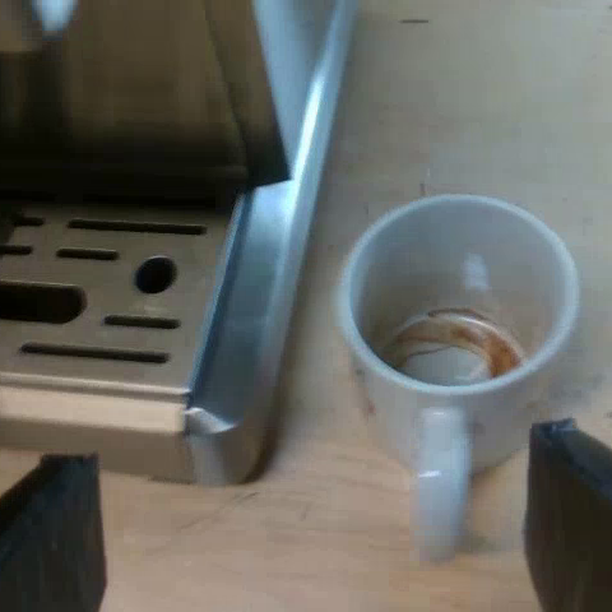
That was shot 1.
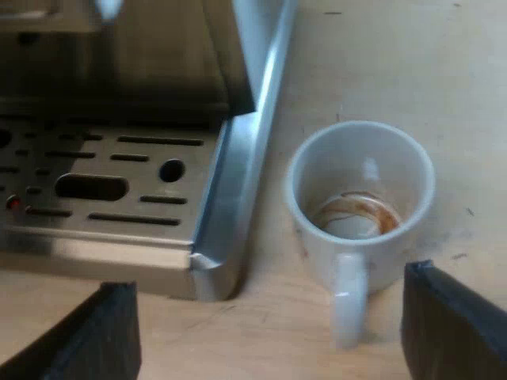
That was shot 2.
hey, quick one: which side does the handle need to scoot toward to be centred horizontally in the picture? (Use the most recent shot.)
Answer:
left
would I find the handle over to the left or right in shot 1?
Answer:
right
